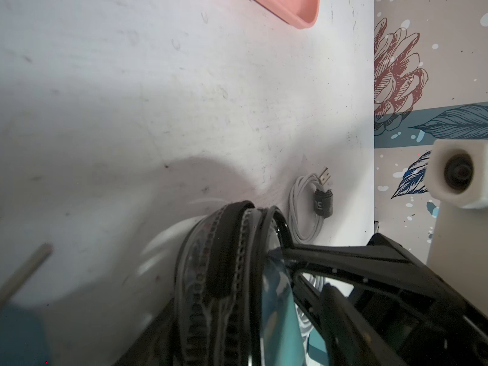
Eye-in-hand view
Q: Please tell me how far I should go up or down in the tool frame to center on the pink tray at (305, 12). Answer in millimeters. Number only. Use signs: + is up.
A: 127
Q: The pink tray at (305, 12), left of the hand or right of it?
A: right
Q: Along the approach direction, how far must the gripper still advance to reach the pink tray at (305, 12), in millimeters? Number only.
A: 151
